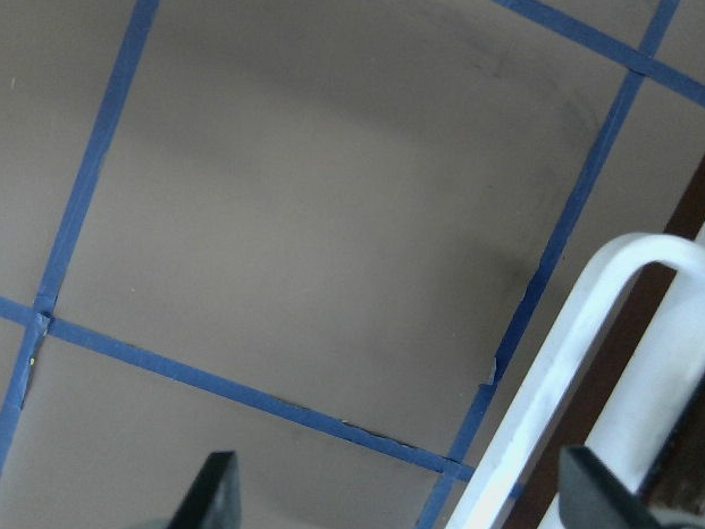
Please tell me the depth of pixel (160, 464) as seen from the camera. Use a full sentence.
Pixel (160, 464) has a depth from the camera of 29.3 cm.
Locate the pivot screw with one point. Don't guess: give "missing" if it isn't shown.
missing
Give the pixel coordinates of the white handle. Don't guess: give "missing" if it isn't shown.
(563, 358)
